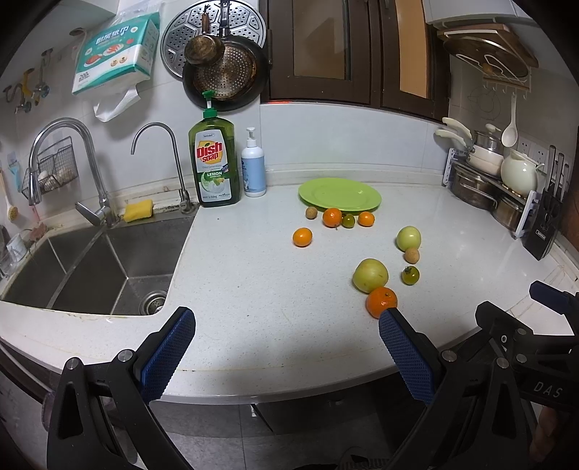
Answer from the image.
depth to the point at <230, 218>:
50.6 cm
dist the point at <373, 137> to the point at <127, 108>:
75.5 cm
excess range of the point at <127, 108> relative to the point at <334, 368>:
17.8 cm
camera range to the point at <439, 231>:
45.3 cm
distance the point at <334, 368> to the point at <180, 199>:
60.6 cm
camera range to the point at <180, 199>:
60.7 cm
